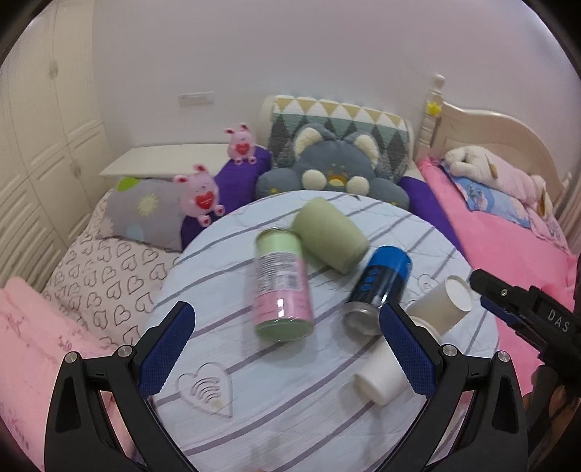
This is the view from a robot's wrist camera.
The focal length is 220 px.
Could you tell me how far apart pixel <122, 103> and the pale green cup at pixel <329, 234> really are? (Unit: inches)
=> They're about 65.4 inches apart.
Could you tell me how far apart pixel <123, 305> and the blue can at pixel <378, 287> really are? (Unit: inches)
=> They're about 33.0 inches apart.
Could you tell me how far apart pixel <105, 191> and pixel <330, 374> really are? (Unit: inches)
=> They're about 68.6 inches apart.
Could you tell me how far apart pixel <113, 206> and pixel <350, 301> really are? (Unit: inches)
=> They're about 44.3 inches apart.
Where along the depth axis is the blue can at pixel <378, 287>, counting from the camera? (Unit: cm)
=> Its depth is about 23.0 centimetres.
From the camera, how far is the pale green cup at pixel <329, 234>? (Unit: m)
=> 0.289 metres from the camera.
